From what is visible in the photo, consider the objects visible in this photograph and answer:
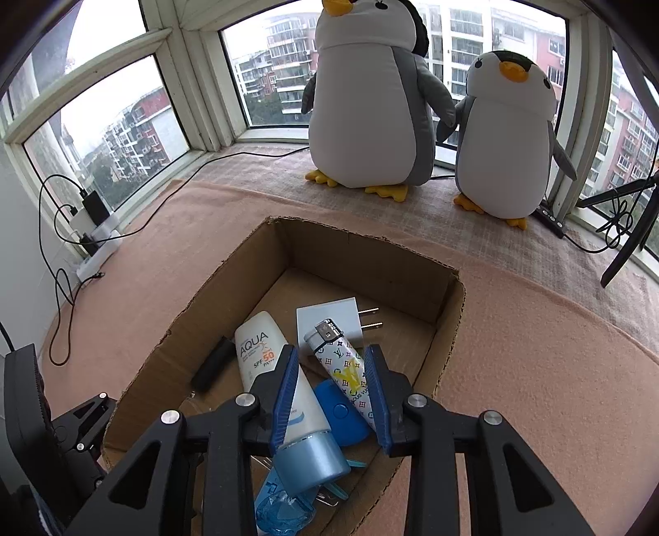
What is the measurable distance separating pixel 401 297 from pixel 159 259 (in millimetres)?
328

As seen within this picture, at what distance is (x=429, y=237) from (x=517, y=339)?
143 mm

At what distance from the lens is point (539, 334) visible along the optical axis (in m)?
0.174

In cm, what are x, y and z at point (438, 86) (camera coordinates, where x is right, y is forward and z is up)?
(12.2, 20.1, 22.5)

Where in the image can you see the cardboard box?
(447,330)

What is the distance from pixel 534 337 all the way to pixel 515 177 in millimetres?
172

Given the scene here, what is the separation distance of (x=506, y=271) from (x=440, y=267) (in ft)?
0.421

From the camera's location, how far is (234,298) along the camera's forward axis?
206 millimetres

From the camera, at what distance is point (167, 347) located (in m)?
0.158

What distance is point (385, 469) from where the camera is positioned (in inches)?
4.20

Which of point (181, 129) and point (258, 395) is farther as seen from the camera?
point (181, 129)

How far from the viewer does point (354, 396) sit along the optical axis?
14.7 centimetres

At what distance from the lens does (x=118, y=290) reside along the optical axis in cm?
28.9

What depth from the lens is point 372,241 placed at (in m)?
0.176

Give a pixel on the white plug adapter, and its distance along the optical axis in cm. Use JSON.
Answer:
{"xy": [347, 313], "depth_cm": 18.4}

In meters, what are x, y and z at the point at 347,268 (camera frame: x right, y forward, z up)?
(0.014, 0.210, 0.014)

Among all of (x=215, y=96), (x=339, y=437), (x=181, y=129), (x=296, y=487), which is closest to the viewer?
(x=296, y=487)

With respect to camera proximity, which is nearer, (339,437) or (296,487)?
(296,487)

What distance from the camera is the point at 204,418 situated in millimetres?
69
